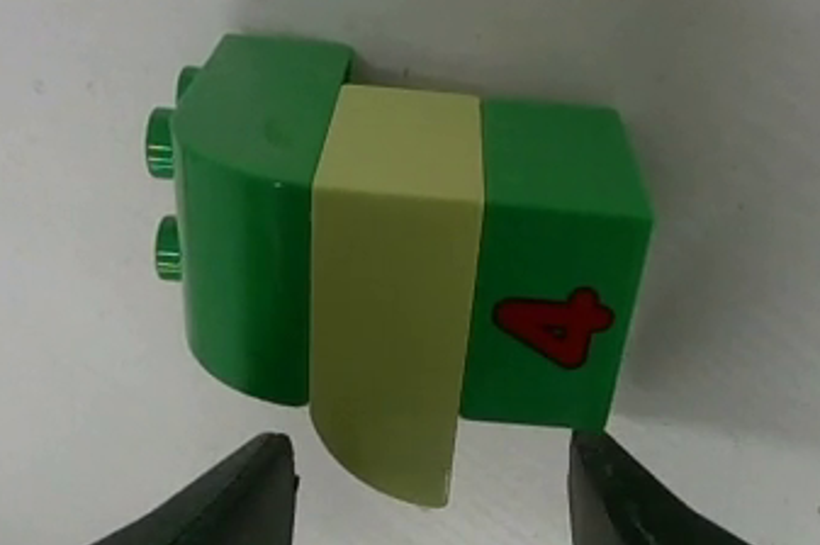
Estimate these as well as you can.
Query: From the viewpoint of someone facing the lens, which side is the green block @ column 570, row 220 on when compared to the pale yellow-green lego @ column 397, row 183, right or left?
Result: left
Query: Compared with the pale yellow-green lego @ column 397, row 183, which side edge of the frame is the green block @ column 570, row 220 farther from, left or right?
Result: left
